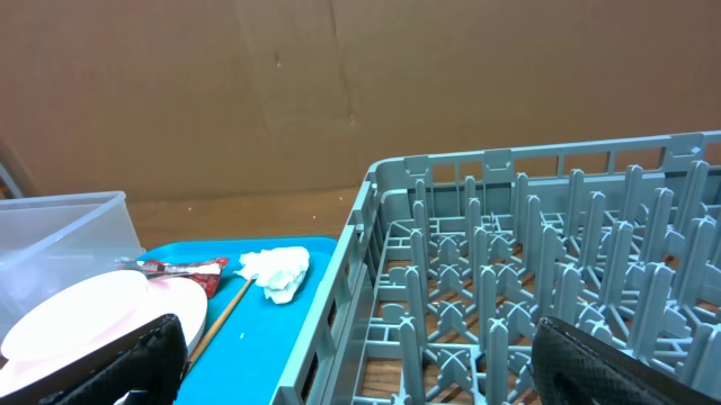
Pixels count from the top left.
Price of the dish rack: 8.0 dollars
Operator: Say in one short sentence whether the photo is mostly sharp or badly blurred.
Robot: The photo is mostly sharp.
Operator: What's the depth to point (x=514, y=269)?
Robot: 37.0 cm.
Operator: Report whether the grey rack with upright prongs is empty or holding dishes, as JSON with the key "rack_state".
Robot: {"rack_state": "empty"}
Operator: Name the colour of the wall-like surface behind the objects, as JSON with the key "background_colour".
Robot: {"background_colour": "brown"}
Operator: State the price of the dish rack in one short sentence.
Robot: The dish rack costs 8.0 dollars.
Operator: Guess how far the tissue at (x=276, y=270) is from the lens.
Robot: 38.8 cm.
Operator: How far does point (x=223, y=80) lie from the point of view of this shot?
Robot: 60.6 cm.
